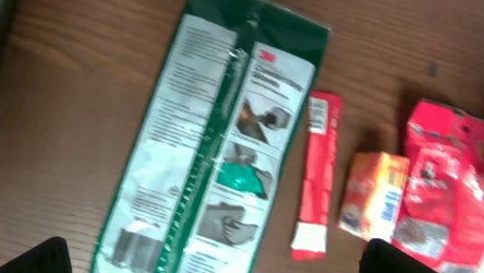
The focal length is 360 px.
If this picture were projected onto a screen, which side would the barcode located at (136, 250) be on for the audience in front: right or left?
Left
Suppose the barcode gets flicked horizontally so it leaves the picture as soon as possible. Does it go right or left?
Left
